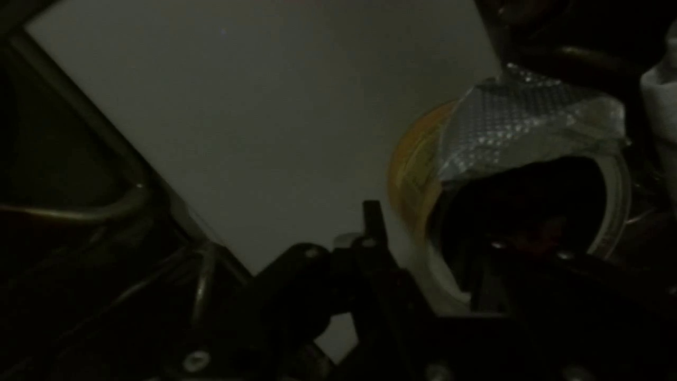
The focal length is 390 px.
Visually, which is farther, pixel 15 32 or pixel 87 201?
pixel 87 201

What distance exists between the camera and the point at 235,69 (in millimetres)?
175

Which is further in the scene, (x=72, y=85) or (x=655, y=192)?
(x=655, y=192)

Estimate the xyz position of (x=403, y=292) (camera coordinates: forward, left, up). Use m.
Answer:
(0.096, -0.015, -0.025)

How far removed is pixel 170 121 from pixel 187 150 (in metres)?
0.015

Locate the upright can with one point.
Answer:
(415, 177)

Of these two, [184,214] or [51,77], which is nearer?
[51,77]

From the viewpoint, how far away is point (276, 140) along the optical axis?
7.53 inches

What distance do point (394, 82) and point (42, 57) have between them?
15.3 centimetres

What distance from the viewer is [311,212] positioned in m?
0.210

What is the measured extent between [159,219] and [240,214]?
4.6 centimetres

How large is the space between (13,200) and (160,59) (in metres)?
0.109

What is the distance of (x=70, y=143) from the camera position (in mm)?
190

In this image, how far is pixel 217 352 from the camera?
8.2 cm

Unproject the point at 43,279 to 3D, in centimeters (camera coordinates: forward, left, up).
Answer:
(20.8, 15.9, -4.7)

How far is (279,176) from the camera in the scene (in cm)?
19.9

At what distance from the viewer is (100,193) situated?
0.202m

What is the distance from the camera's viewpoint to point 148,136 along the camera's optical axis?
7.12 inches
